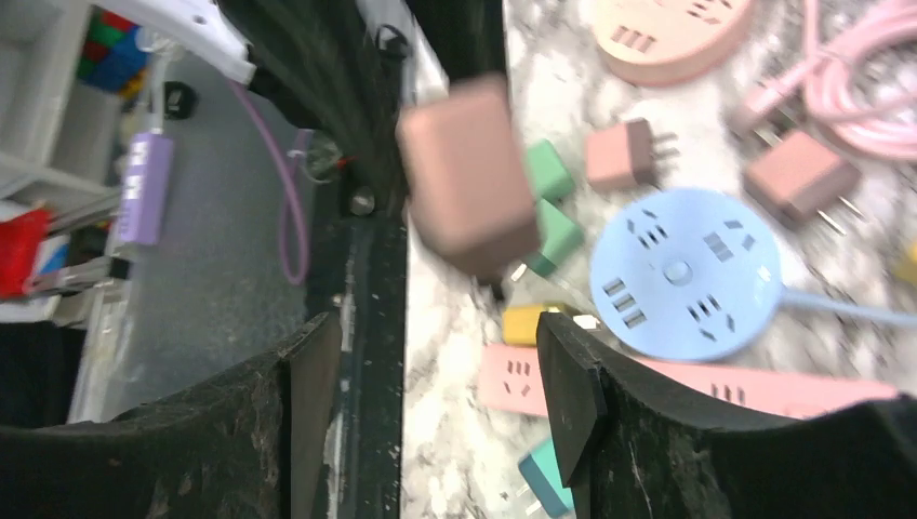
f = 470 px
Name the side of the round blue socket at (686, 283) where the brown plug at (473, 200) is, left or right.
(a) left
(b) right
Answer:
(a) left
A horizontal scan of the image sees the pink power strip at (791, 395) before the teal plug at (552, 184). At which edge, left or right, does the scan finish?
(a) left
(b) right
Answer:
(a) left
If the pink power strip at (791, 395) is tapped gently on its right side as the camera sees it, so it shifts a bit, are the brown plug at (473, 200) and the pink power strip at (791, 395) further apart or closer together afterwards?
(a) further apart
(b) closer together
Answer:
(b) closer together
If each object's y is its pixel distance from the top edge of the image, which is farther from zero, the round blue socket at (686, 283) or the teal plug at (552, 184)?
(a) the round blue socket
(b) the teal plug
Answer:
(a) the round blue socket
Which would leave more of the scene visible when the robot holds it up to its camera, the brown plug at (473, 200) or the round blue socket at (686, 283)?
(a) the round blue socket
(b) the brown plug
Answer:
(b) the brown plug
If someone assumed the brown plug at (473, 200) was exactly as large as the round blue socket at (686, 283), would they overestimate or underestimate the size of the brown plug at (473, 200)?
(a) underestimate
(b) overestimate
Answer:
(b) overestimate
